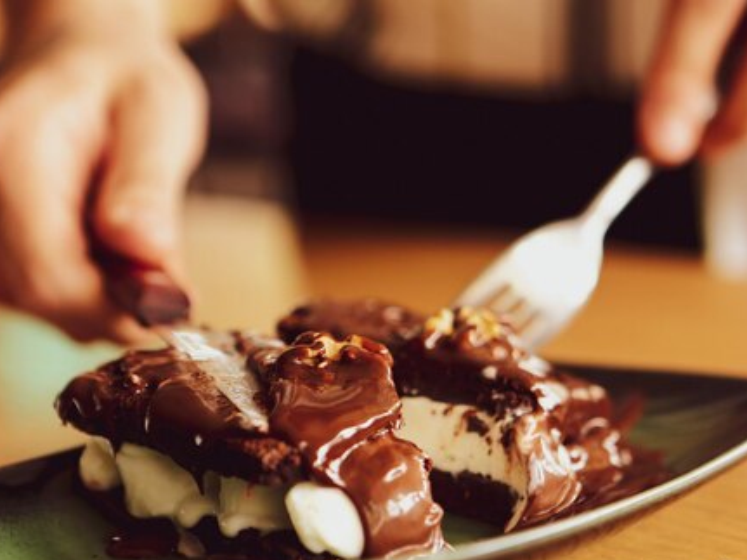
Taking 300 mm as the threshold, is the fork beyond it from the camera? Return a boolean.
true

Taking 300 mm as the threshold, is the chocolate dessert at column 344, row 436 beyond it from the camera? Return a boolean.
true

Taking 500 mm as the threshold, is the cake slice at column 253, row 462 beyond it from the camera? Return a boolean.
false

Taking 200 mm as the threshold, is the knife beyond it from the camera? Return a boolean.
true

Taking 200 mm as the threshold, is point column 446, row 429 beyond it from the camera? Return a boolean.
true

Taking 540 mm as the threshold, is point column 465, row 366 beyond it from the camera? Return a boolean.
false

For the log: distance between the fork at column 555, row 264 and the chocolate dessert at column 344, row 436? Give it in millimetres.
154 mm

